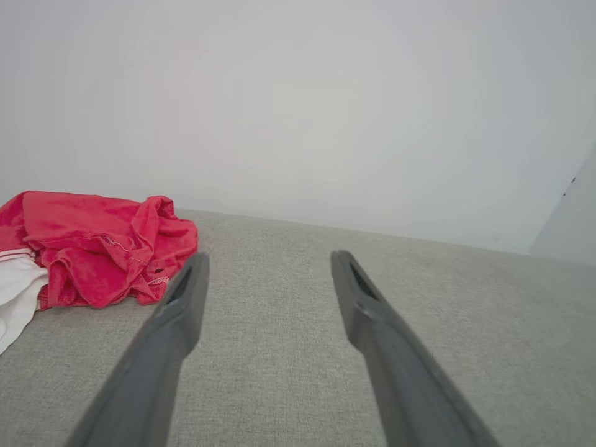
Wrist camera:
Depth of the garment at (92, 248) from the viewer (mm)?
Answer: 287
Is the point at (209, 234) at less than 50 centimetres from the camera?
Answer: Yes.
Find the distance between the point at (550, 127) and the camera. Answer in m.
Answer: 0.654
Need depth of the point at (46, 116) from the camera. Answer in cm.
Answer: 51.6
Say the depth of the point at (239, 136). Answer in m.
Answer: 0.577
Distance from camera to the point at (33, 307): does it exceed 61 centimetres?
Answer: No.
